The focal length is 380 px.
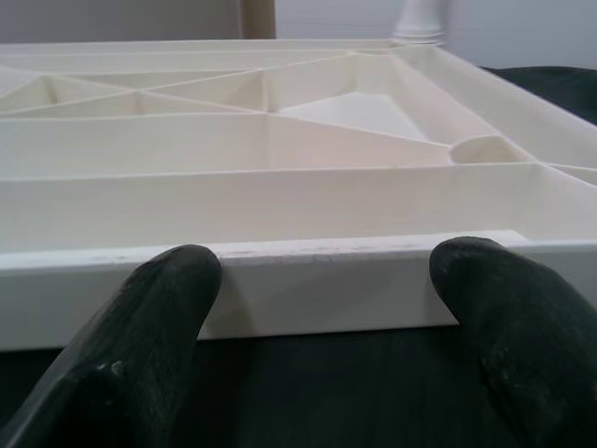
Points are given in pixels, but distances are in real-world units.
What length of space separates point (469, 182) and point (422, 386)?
6.3 cm

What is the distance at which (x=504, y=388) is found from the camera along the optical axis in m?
0.068

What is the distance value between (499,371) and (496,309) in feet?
0.037

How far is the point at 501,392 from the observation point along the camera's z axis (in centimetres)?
6.9

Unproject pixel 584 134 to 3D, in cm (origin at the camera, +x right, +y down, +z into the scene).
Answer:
(10.6, -3.3, 14.1)

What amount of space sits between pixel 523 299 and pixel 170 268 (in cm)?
6.9

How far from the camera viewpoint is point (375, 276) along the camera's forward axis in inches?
4.17

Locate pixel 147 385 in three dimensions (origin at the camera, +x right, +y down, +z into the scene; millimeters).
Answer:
(-25, 26, 62)

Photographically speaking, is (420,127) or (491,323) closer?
(491,323)

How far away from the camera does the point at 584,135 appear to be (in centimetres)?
14.0

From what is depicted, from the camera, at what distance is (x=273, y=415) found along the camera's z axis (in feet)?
0.337

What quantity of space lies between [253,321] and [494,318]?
66 millimetres

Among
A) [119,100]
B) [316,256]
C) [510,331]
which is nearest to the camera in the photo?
[510,331]

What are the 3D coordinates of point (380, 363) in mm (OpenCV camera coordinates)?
(24, 41, 113)

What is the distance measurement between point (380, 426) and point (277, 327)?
3.9 centimetres

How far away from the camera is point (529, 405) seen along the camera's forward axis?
0.062 m

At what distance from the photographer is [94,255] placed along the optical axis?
101mm

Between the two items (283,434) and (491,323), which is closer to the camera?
(491,323)

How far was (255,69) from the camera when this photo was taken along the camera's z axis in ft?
0.704

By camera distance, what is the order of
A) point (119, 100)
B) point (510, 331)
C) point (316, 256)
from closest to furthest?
point (510, 331) < point (316, 256) < point (119, 100)

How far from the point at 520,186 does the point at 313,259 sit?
3.05 inches

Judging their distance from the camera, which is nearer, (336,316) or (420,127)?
(336,316)

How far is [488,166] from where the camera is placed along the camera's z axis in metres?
0.125
